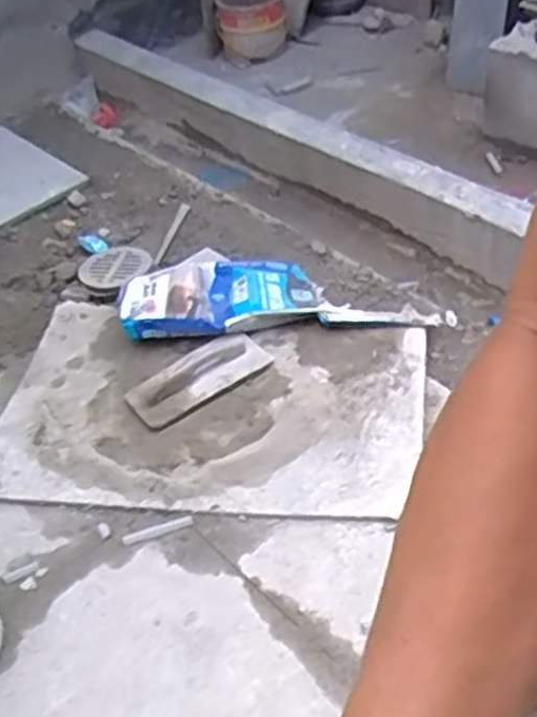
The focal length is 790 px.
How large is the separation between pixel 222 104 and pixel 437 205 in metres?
0.900

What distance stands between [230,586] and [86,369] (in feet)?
2.124

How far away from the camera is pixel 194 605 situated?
1.323 metres

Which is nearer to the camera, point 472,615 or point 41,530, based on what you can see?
point 472,615

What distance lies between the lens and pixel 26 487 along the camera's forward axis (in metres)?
1.533

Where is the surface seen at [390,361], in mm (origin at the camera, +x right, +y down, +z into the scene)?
(260, 7, 1682)

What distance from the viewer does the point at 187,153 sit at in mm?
2846

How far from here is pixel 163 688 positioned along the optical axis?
121.9cm

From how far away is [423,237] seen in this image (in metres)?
2.232

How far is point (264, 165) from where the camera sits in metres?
2.572

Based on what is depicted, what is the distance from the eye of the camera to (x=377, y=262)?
2.243 m

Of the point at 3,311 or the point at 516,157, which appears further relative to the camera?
the point at 516,157

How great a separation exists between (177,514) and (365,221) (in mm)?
1279

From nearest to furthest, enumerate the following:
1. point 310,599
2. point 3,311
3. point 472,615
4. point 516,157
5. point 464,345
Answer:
point 472,615, point 310,599, point 464,345, point 3,311, point 516,157

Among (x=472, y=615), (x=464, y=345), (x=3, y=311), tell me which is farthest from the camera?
(x=3, y=311)

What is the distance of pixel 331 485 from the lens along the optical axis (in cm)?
145.8

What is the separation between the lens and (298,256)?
2.063 m

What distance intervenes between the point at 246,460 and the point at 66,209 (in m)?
1.157

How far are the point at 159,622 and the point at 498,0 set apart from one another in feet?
7.353

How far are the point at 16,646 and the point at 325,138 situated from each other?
5.564 ft

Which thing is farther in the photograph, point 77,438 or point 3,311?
point 3,311

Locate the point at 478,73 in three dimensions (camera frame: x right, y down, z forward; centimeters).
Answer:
(69.3, -93.6, 266.2)

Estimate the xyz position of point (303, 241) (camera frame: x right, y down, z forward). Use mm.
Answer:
(95, -311, 2145)
